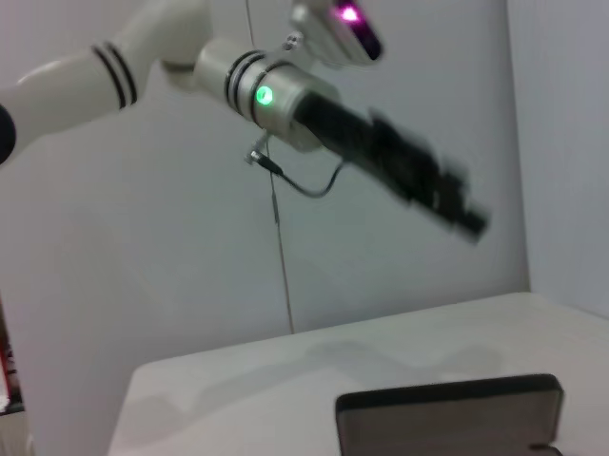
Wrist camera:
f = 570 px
Question: How much distance lies between the surface at (431, 305) and the surface at (508, 247), point to point?
(A) 146 mm
(B) 248 mm
(C) 421 mm
Answer: A

Question: Under 1000 mm from the camera, the surface at (127, 432)?
(A) Yes
(B) No
Answer: A

Question: Has the surface at (567, 338) got more than 1600 mm of space between it and the camera?
(A) No
(B) Yes
Answer: A

Question: 300 mm — is the surface at (179, 295) closer than that to the camera?
(A) No
(B) Yes
Answer: A

